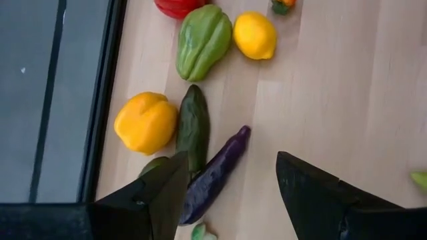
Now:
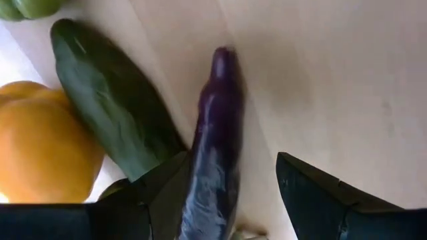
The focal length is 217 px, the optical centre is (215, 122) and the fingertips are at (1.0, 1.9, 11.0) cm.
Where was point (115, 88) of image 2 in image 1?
[200, 118]
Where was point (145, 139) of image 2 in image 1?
[196, 144]
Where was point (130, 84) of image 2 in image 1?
[204, 120]
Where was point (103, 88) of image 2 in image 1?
[197, 115]
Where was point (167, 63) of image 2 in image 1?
[221, 121]
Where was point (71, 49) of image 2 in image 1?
[194, 96]
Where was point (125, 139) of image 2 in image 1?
[190, 139]
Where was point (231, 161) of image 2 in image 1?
[226, 172]
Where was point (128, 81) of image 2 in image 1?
[204, 118]
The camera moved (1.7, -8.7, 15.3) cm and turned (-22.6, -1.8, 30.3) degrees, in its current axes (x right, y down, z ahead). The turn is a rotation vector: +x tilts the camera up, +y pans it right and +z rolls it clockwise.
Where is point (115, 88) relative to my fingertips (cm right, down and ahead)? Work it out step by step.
In image 1: (200, 118)
Lens distortion: small
Corrected for the turn = (200, 118) rotated by (22.6, 1.8, -30.3) degrees = (182, 39)
Disparity in x = 182 − 115 = 67 px
Pixels from centre = 182 − 215 = -33 px
Depth = (focal length × move right − pixels from centre × move ahead) ÷ disparity = (217 × 1.7 − (-33) × 15.3) ÷ 67 = (368.9 − (-504.9)) ÷ 67 = 873.8 ÷ 67 = 13.0 cm
Right of the camera = (x − centre x) × depth ÷ focal length = (115 − 215) × 13.0 ÷ 217 = -6.0 cm
Down from the camera = (y − centre y) × depth ÷ focal length = (88 − 122) × 13.0 ÷ 217 = -2.0 cm
Offset = (right, down, depth) − fingertips = (-6.0, -2.0, 13.0) − (1.0, 1.9, 11.0) = (-7.0, -3.9, 2.0) cm
Is that point where the fingertips would close? no
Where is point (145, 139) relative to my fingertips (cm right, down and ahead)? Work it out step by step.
In image 1: (196, 144)
Lens distortion: small
Corrected for the turn = (196, 144) rotated by (22.6, 1.8, -30.3) degrees = (193, 66)
Disparity in y = 66 − 139 = -73 px
Pixels from centre = 66 − 122 = -56 px
Depth = (focal length × move down − pixels from centre × move ahead) ÷ disparity = (217 × (-8.7) − (-56) × 15.3) ÷ (-73) = (-1887.9 − (-856.8)) ÷ (-73) = -1031.1 ÷ (-73) = 14.1 cm
Right of the camera = (x − centre x) × depth ÷ focal length = (145 − 215) × 14.1 ÷ 217 = -4.5 cm
Down from the camera = (y − centre y) × depth ÷ focal length = (139 − 122) × 14.1 ÷ 217 = 1.1 cm
Offset = (right, down, depth) − fingertips = (-4.5, 1.1, 14.1) − (1.0, 1.9, 11.0) = (-5.5, -0.8, 3.1) cm
Is that point where the fingertips would close? no
